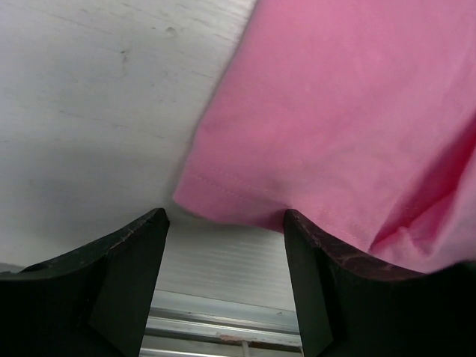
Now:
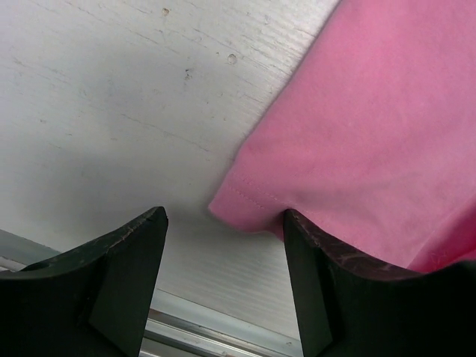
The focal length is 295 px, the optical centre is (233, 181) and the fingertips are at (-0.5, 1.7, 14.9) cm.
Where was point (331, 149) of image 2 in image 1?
[292, 118]
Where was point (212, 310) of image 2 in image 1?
[194, 296]
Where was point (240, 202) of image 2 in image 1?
[206, 189]
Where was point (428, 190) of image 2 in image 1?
[393, 147]
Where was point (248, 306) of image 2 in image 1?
[232, 287]
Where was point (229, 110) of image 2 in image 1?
[177, 90]
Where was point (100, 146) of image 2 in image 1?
[44, 149]
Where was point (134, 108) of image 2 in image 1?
[73, 102]
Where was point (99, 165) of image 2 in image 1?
[48, 169]
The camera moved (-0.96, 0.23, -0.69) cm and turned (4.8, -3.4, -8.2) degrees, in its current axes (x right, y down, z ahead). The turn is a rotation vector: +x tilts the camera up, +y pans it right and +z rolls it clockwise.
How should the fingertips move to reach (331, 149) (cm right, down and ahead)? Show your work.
In image 1: (292, 118)
Lens distortion: small
Without the rotation = (292, 118) rotated by (-4.8, 3.4, 8.2) degrees = (316, 153)
Parallax in x = 316 - 331 = -15 px
Pixels from centre = 316 - 233 = 83 px
Depth = (focal length · move right - pixels from centre · move ahead) / parallax = (295 · (-0.96) - 83 · (-0.69)) / (-15) = (-283.2 - (-57.27)) / (-15) = -225.93 / (-15) = 15.1 cm
Right of the camera = (x - centre x) · depth / focal length = (331 - 233) · 15.1 / 295 = 5.0 cm
Down from the camera = (y - centre y) · depth / focal length = (149 - 181) · 15.1 / 295 = -1.6 cm
From the fingertips = (right, down, depth) - fingertips = (5.0, -1.6, 15.1) - (-0.5, 1.7, 14.9) = (5.5, -3.3, 0.2) cm
Would closing now pinch that exact spot? no
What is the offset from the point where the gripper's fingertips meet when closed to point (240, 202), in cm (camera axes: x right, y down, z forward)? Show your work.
In image 1: (206, 189)
Lens distortion: small
Without the rotation = (206, 189) rotated by (-4.8, 3.4, 8.2) degrees = (221, 211)
Parallax in x = 221 - 240 = -19 px
Pixels from centre = 221 - 233 = -12 px
Depth = (focal length · move right - pixels from centre · move ahead) / parallax = (295 · (-0.96) - (-12) · (-0.69)) / (-19) = (-283.2 - 8.28) / (-19) = -291.48 / (-19) = 15.3 cm
Right of the camera = (x - centre x) · depth / focal length = (240 - 233) · 15.3 / 295 = 0.4 cm
Down from the camera = (y - centre y) · depth / focal length = (202 - 181) · 15.3 / 295 = 1.1 cm
From the fingertips = (right, down, depth) - fingertips = (0.4, 1.1, 15.3) - (-0.5, 1.7, 14.9) = (0.9, -0.6, 0.4) cm
Would closing now pinch that exact spot? maybe
